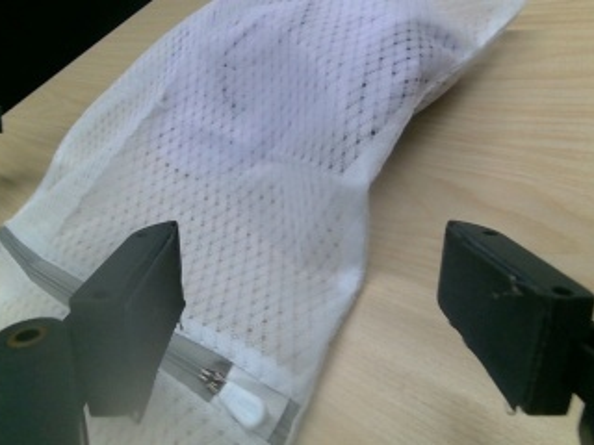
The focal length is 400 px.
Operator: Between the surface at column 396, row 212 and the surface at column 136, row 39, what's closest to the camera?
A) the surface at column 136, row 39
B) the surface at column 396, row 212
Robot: B
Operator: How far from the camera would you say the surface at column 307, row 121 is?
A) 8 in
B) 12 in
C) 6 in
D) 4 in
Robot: A
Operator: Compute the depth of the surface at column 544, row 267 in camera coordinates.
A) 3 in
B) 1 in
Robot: A
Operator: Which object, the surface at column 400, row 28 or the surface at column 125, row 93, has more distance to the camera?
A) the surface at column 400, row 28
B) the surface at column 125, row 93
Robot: B
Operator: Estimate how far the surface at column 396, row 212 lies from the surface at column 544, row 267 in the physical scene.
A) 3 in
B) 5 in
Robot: B
